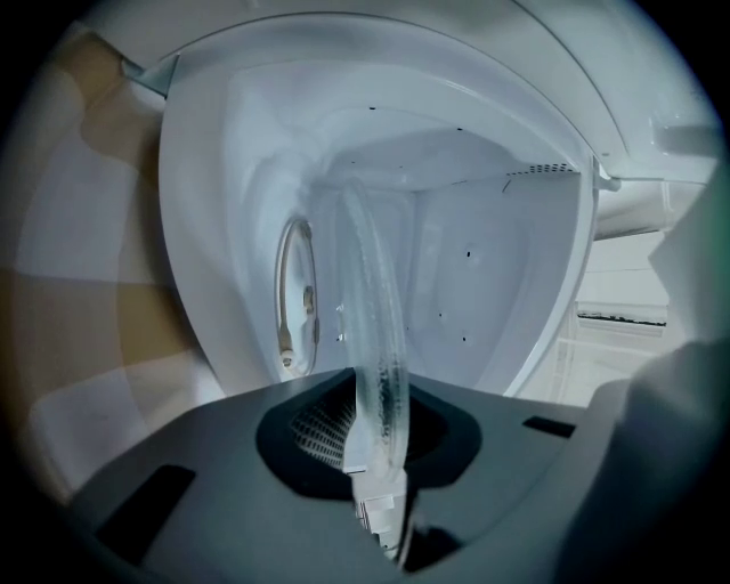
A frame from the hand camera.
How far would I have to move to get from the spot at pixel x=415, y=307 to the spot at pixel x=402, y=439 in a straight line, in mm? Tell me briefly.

About 277 mm.

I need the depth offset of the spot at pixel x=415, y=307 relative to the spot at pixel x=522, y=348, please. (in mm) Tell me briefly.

It's 228 mm deeper.

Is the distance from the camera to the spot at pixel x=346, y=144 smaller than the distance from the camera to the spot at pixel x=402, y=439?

No.

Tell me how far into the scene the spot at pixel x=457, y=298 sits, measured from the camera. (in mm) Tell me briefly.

225 mm, roughly.

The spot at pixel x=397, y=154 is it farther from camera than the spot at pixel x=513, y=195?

Yes.

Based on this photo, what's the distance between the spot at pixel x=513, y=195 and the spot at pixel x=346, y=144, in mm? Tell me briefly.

The distance is about 153 mm.

